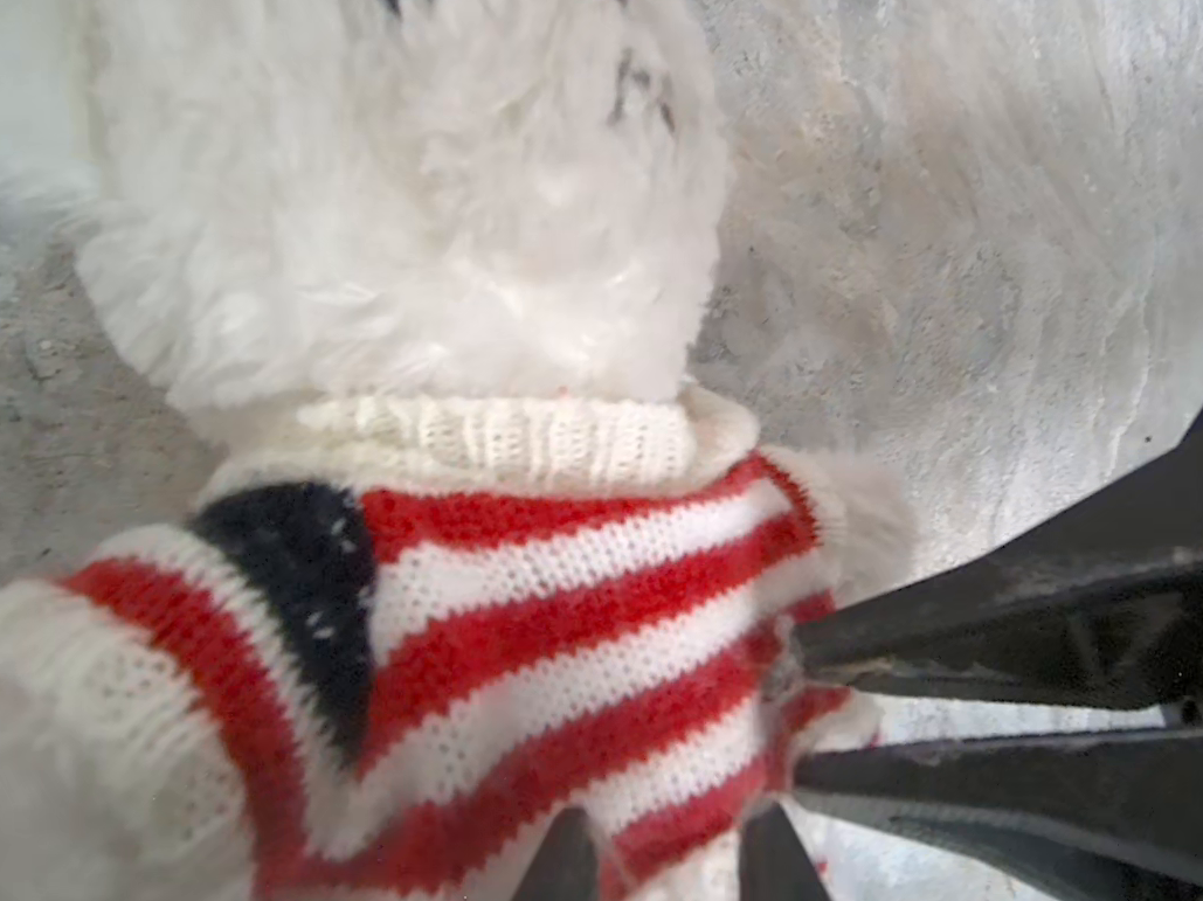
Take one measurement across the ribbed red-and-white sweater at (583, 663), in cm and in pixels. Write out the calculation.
Actual size ≈ 11.5 cm
Edge pixels: (245, 859), (837, 518)
Size in pixels = sqrt((837 - 245)^2 + (859 - 518)^2) = 683 px
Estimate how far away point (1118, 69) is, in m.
0.406
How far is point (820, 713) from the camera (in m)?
0.141
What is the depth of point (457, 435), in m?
0.112
